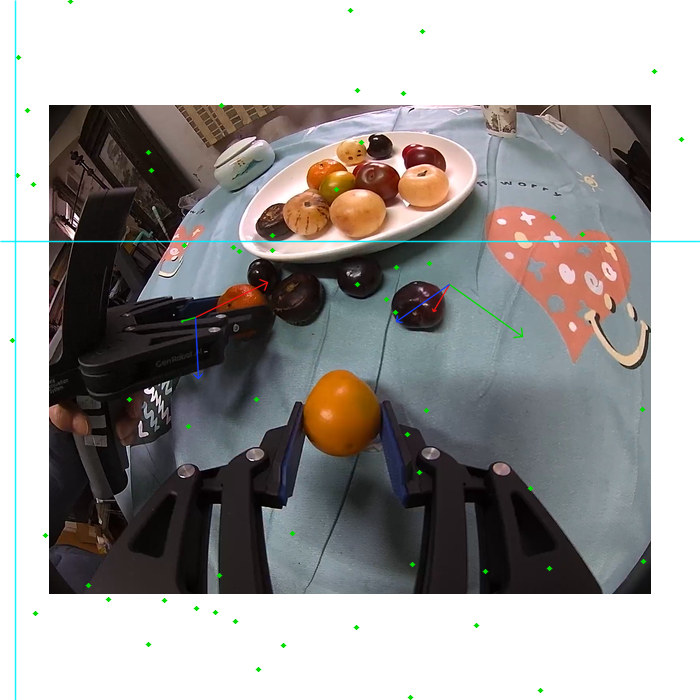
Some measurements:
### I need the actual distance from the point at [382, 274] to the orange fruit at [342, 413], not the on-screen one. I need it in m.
0.113

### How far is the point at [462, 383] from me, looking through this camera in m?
0.126

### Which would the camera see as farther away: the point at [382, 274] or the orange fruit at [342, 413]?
point at [382, 274]

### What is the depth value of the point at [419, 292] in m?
0.130

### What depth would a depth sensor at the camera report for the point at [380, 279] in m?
0.163

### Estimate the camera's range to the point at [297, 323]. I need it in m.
0.181

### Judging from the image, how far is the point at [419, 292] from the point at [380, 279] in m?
0.041

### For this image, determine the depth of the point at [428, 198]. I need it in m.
0.161

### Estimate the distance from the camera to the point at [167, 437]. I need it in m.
0.184

